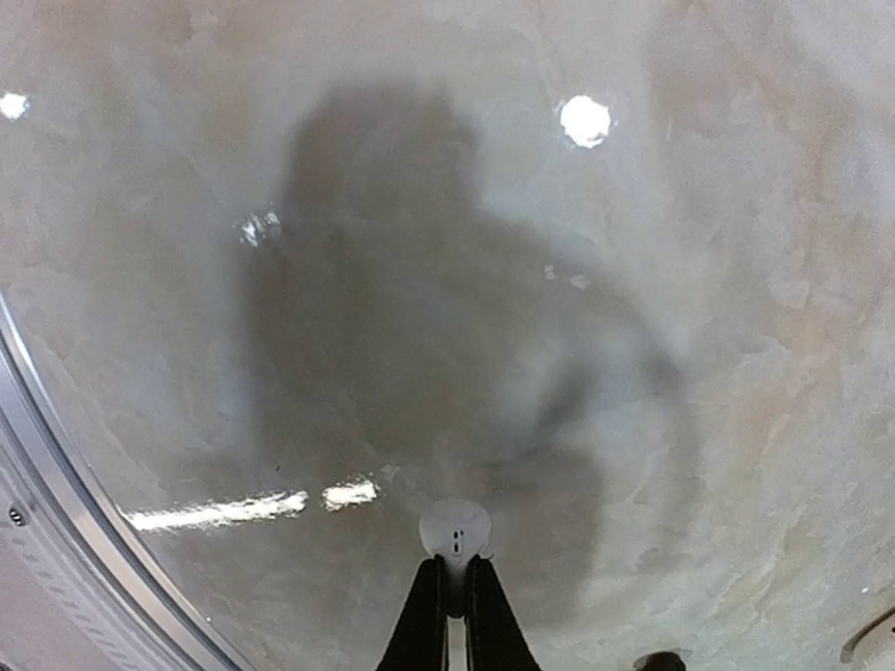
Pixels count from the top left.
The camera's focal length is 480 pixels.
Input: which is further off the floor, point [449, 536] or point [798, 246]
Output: Point [449, 536] is higher.
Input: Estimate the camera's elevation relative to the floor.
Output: It's 9.3 centimeters up.
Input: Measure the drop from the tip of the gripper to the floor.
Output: The tips are 2.5 centimeters up.
